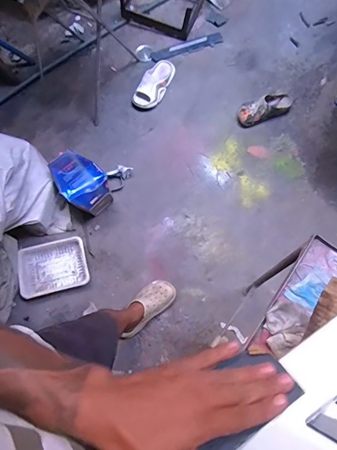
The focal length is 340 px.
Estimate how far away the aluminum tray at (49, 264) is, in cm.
135.7
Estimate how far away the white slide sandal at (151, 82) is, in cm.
159.8
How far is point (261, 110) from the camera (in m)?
1.536
